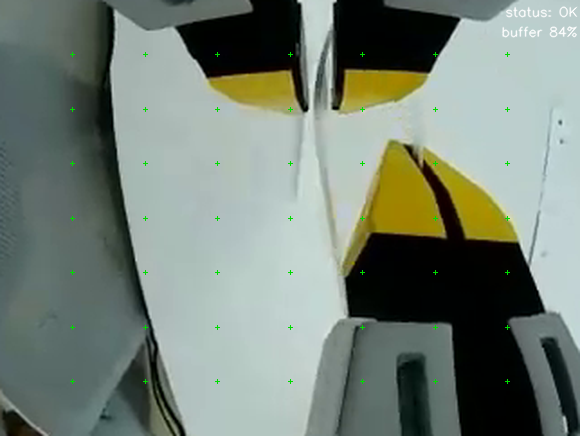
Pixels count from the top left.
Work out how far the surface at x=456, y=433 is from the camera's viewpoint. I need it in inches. In camera coordinates, the surface at x=456, y=433 has a depth of 2.3 inches.
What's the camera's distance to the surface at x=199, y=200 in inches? The depth of the surface at x=199, y=200 is 13.9 inches.
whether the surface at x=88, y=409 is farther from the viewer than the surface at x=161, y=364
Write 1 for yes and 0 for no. 0
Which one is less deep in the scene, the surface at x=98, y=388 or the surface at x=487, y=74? Comparing the surface at x=98, y=388 with the surface at x=487, y=74, the nearer to the camera is the surface at x=98, y=388.
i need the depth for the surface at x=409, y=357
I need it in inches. The z-distance from the camera to the surface at x=409, y=357 is 2.8 inches.
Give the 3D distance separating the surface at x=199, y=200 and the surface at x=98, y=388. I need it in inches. The surface at x=98, y=388 lies at a distance from the surface at x=199, y=200 of about 7.6 inches.
